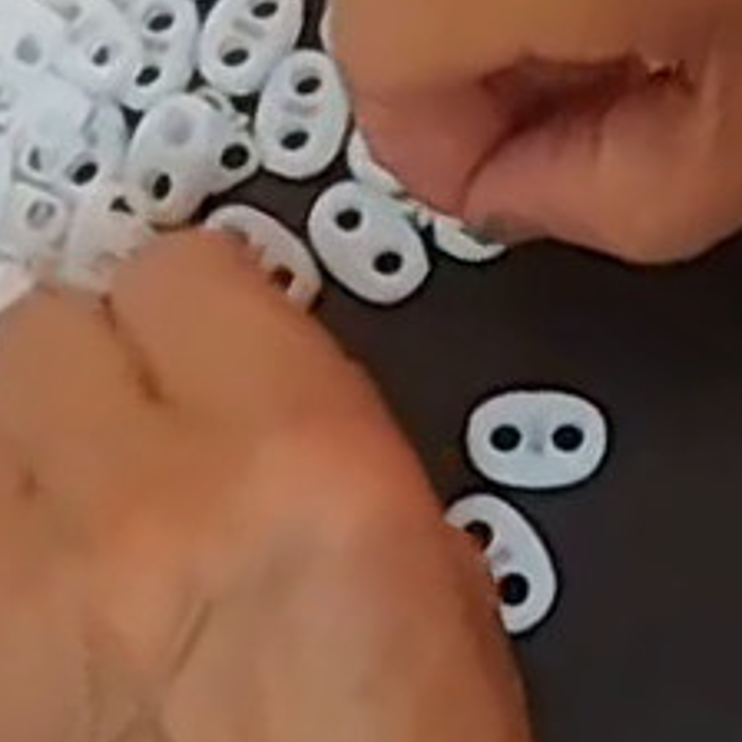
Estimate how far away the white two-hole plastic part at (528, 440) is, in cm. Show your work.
Opposite edges: (465, 440), (609, 440)
True size ≈ 2.4 cm
Size in the image = 609 - 465 = 144 px
Focal length ≈ 1880 px
Depth = focal length × true size / size in the image = 1880 × 2.4 / 144 = 31.3 cm
